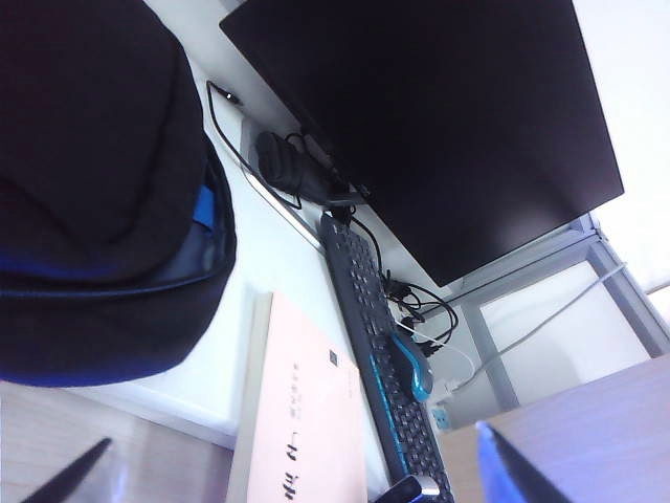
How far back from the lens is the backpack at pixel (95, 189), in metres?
It's about 0.216 m away.

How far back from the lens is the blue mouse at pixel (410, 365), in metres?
It's about 0.627 m away.

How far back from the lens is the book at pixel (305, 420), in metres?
It's about 0.405 m away.

